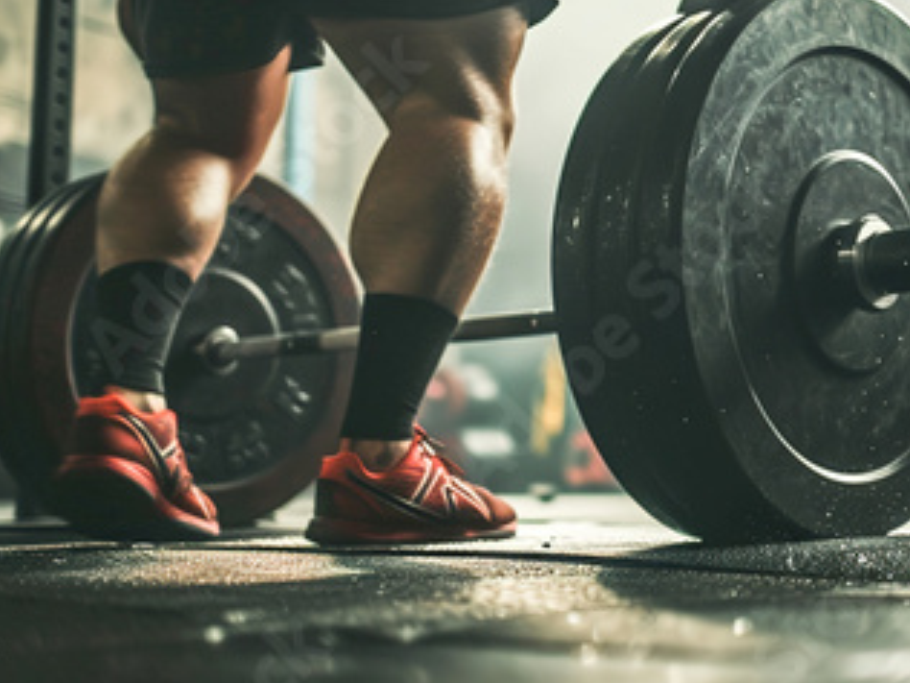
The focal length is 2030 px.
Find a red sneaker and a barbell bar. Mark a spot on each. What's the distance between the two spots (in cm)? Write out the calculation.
Red sneaker: at (404, 502), depth ≈ 193.6 cm
Barbell bar: at (669, 283), depth ≈ 177.3 cm
Gap across the image ≈ 32.4 cm
Depth gap = 193.6 − 177.3 = 16.3 cm
Total distance = √(gap across the image² + depth gap²) = √(32.4² + 16.3²) = 36.3 cm
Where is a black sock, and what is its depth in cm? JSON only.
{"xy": [395, 364], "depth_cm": 197.3}
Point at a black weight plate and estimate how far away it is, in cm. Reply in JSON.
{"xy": [741, 289], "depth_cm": 183.3}
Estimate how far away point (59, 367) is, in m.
2.419
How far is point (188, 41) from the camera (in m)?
2.101
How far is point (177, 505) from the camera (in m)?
2.042
